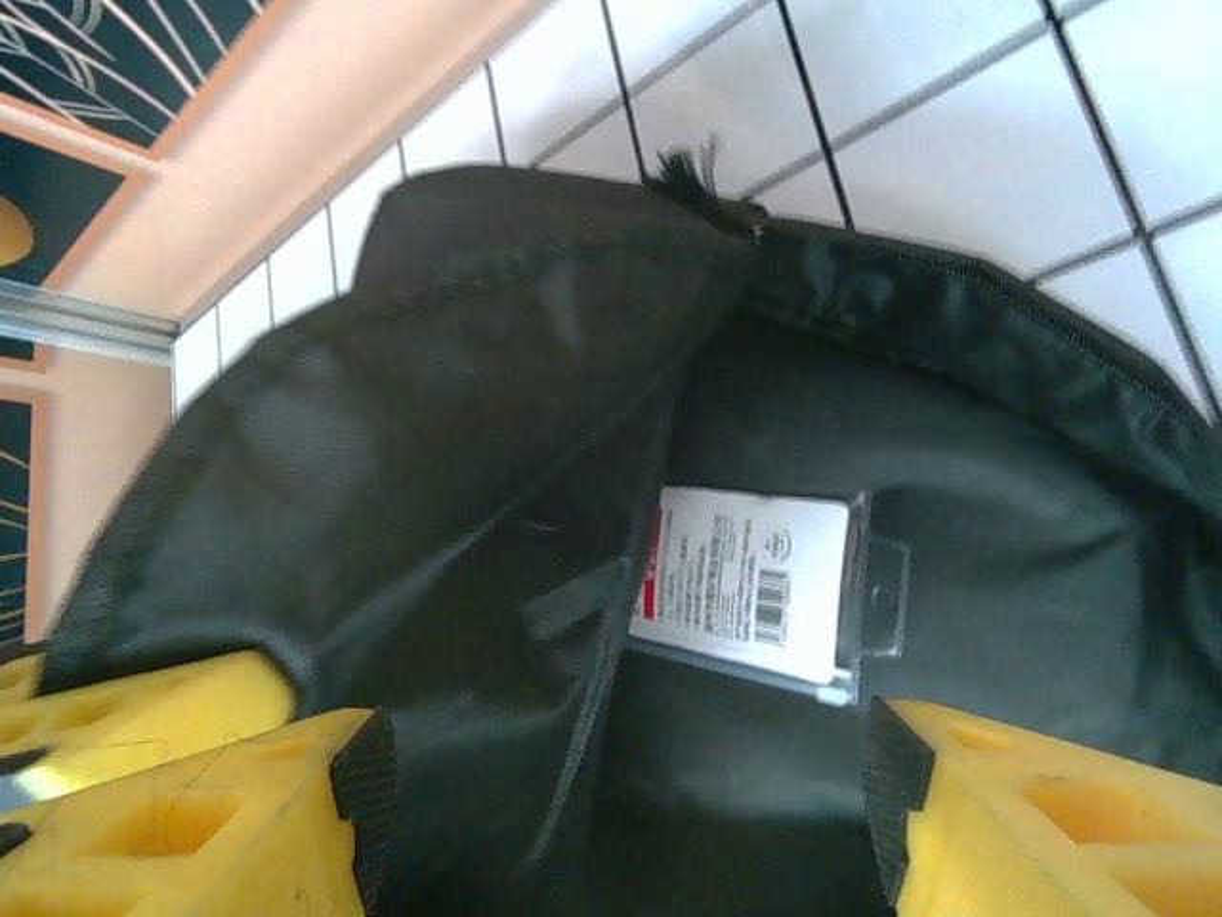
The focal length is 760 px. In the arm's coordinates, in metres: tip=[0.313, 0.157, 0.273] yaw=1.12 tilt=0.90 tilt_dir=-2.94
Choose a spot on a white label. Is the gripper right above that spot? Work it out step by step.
White label: pixel (745, 577)
Where the gripper would land: (1024, 659)
Offset right in the image ≈ -0.104 m
Offset up in the image ≈ 0.035 m
Image right, in the arm's axes = (cos(yaw), sin(yaw)) = (cos(1.12), sin(1.12)) = (0.436, 0.900)
Image up, in the arm's axes = (-sin(yaw), cos(yaw)) = (-0.900, 0.436)
Move = offset right × image right + offset up × image up = -0.104 × (0.436, 0.900) + 0.035 × (-0.900, 0.436) = (-0.077, -0.078) m
Target = tip + move = (0.313, 0.157) + (-0.077, -0.078) = (0.236, 0.079) m
Distance to move = √((-0.077)² + (-0.078)²) = 0.110 m
Lined up (within 0.02 m)? 0.110 ≥ 0.02, so no
